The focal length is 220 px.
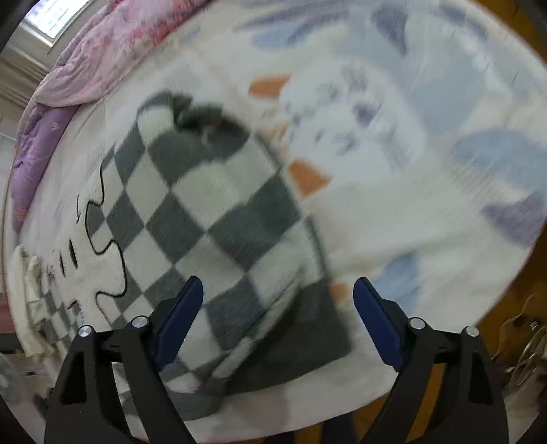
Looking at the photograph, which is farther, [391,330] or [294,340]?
[294,340]

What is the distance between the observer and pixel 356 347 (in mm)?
176

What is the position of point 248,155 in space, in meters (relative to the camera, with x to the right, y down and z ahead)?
(-0.027, -0.072, 0.224)

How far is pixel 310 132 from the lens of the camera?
216 millimetres

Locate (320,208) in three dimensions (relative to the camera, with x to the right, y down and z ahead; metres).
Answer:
(0.044, -0.013, 0.201)

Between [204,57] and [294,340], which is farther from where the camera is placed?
[204,57]

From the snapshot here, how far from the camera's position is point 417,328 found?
6.4cm

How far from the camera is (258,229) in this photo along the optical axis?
19.9 cm

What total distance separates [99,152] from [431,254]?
0.56 meters

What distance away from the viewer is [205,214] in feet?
0.64

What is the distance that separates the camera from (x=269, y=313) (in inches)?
7.41

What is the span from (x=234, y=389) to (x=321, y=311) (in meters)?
0.15

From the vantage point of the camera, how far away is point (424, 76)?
19.6 centimetres

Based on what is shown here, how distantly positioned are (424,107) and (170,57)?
48.7 cm

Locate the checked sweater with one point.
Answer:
[205, 203]

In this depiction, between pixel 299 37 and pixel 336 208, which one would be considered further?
pixel 299 37

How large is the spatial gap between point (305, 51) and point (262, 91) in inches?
4.14

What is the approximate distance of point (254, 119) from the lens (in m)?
0.23
